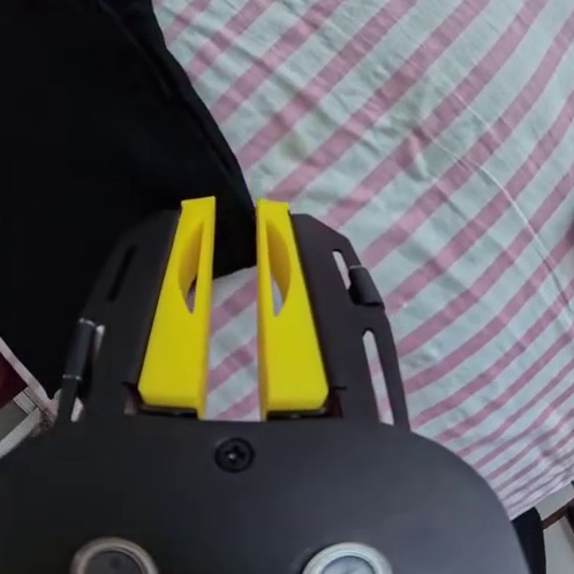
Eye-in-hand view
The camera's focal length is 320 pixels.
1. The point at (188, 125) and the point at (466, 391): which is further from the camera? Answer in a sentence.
The more distant is the point at (466, 391).
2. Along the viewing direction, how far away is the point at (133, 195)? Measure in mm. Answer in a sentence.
The depth is 220 millimetres.
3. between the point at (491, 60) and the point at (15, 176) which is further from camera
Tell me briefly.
The point at (15, 176).
